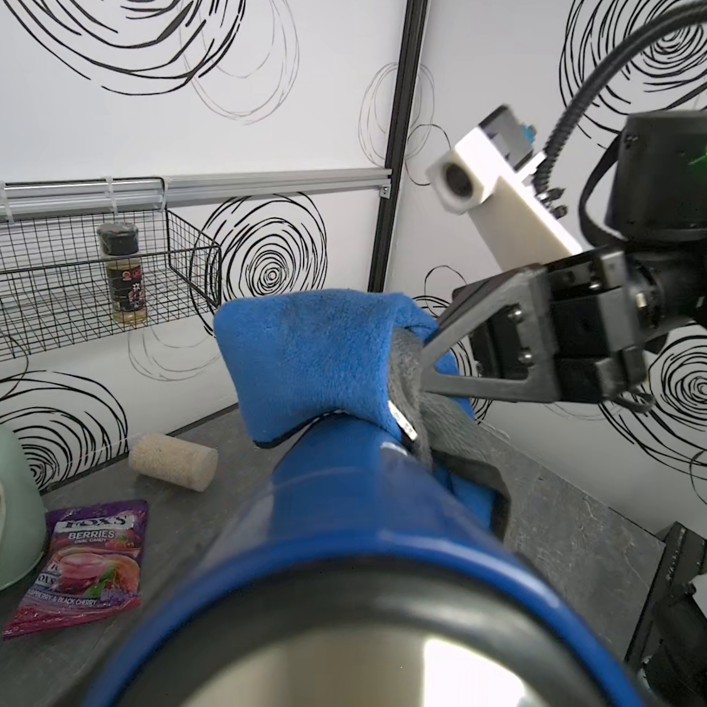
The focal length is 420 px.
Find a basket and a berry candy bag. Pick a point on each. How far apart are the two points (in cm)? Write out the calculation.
Basket: pixel (22, 266), depth ≈ 53.0 cm
Berry candy bag: pixel (88, 579), depth ≈ 50.9 cm
Gap across the image ≈ 37.2 cm
Depth gap = 53.0 - 50.9 = 2.1 cm
Distance = √(gap across the image² + depth gap²) = √(37.2² + 2.1²) = 37.3 cm
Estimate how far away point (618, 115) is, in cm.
65.7
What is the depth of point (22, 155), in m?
0.502
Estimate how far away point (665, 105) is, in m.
0.614
